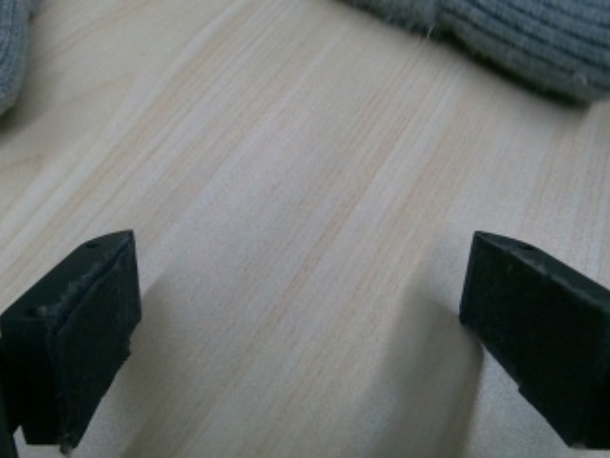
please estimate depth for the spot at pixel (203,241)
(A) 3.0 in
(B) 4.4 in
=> (B)
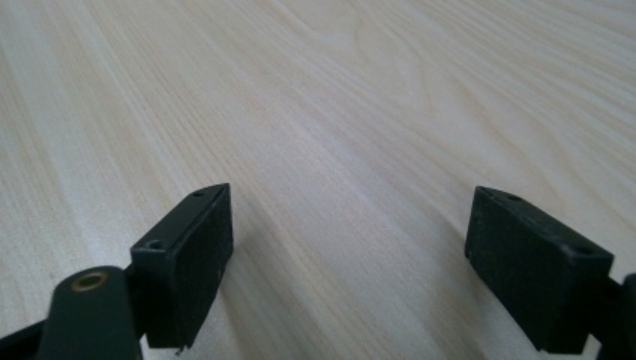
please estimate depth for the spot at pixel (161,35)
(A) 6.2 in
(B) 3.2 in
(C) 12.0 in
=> (A)
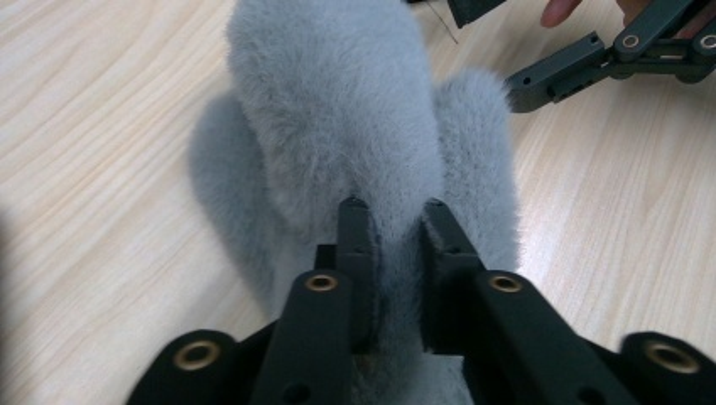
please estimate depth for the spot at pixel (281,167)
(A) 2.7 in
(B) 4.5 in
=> (B)
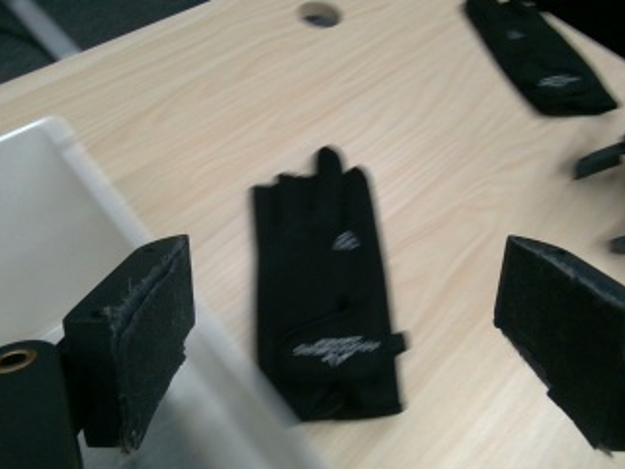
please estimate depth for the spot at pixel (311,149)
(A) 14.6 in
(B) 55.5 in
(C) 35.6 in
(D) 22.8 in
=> (A)
